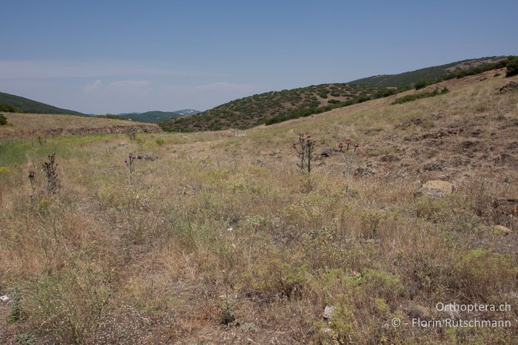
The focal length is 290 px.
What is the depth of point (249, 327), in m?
2.285
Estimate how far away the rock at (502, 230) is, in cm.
376.6
